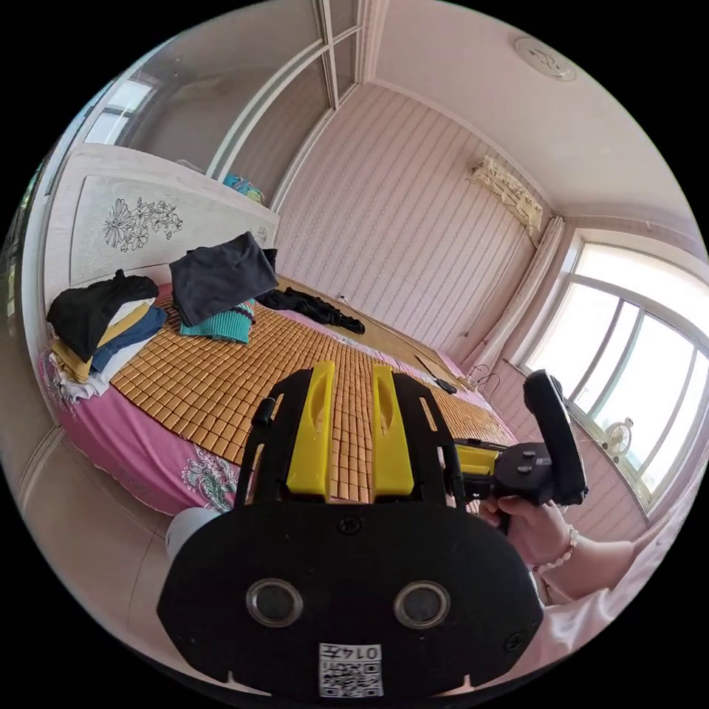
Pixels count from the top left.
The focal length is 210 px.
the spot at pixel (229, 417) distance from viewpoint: 44.1 centimetres
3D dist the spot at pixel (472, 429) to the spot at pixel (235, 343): 125.7 centimetres
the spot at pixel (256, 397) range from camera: 54.1 centimetres
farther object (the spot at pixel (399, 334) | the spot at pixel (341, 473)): the spot at pixel (399, 334)
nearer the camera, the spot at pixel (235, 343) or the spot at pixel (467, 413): the spot at pixel (235, 343)
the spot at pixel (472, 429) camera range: 105.3 centimetres
